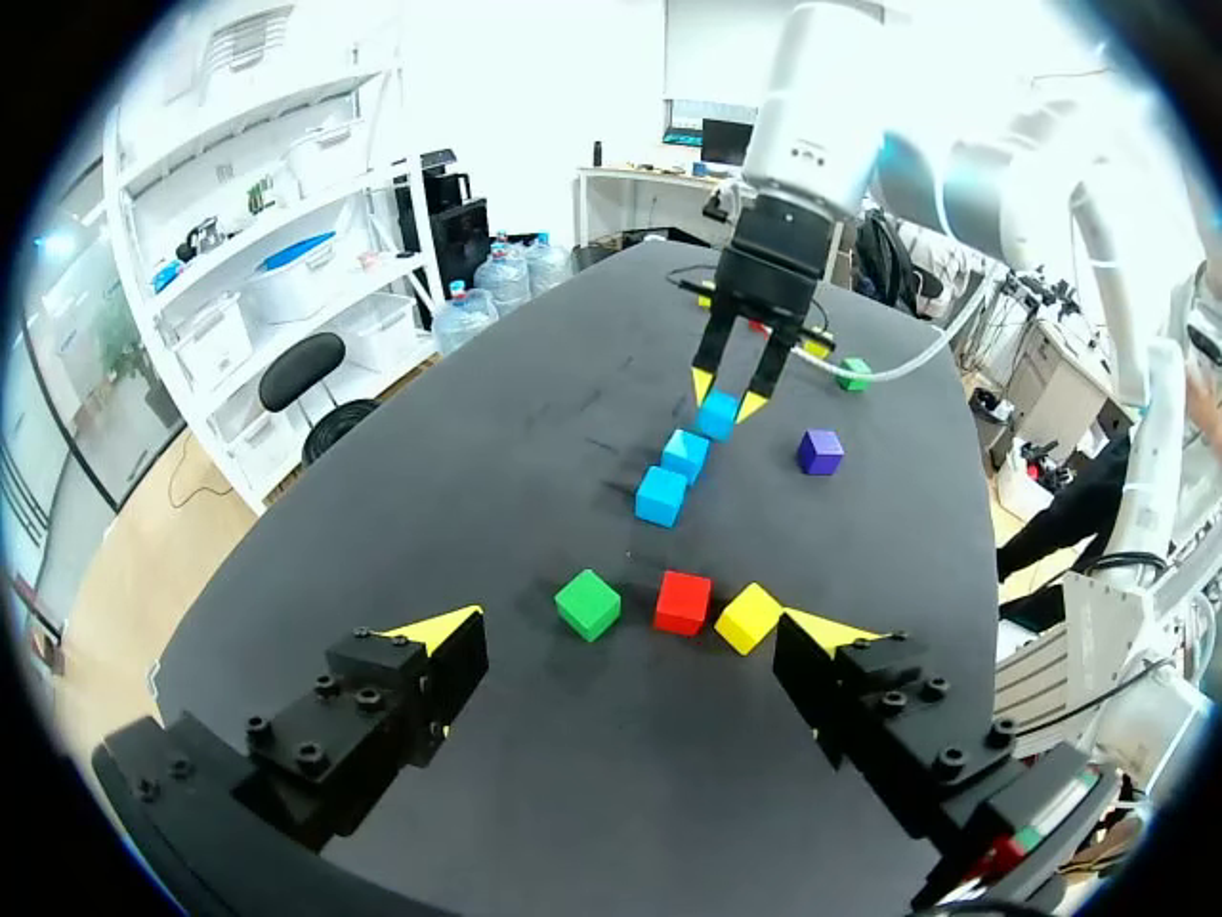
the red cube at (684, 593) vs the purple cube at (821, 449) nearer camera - the red cube
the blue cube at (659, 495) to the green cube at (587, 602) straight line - 9.6 cm
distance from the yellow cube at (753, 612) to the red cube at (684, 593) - 4.5 cm
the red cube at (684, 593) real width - 3.1 cm
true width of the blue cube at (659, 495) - 3.3 cm
